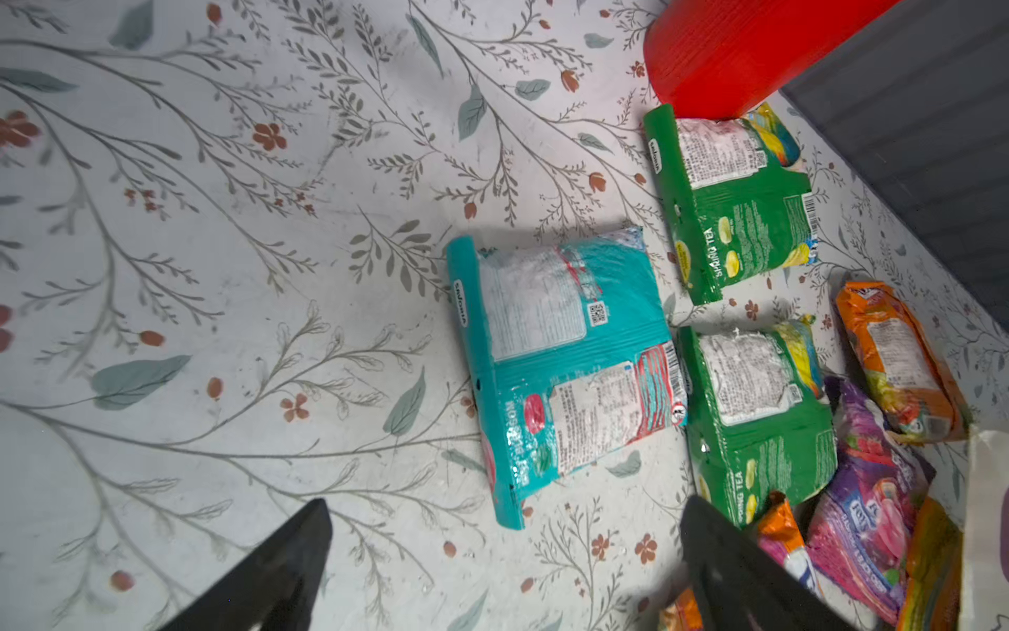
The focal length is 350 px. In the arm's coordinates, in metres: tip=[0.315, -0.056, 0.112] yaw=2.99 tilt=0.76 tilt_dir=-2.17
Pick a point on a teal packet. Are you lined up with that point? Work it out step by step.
Teal packet: at (568, 360)
Going straight down, the gripper lands at: (428, 459)
Gap right in the picture ≈ 0.071 m
Gap up in the picture ≈ 0.048 m
Picture right, in the arm's axes = (cos(yaw), sin(yaw)) = (cos(2.99), sin(2.99)) = (-0.989, 0.151)
Picture up, in the arm's axes = (-sin(yaw), cos(yaw)) = (-0.151, -0.989)
Move = gap right · picture right + gap up · picture up = 0.071 · (-0.989, 0.151) + 0.048 · (-0.151, -0.989) = (-0.077, -0.037) m
Goal = tip + move = (0.315, -0.056) + (-0.077, -0.037) = (0.238, -0.093) m
Distance to move = √((-0.077)² + (-0.037)²) = 0.085 m
Lined up (within 0.02 m)? 0.085 ≥ 0.02, so no
